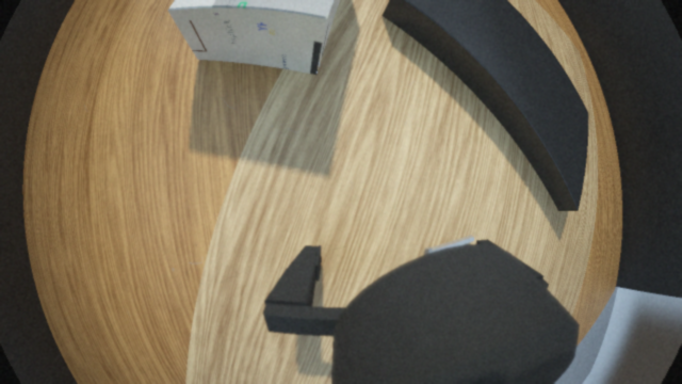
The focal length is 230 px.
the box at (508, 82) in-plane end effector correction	0.092 metres to the right, 0.105 metres up
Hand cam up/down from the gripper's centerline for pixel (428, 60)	Up
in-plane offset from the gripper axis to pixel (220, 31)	0.098 metres to the left, 0.119 metres up
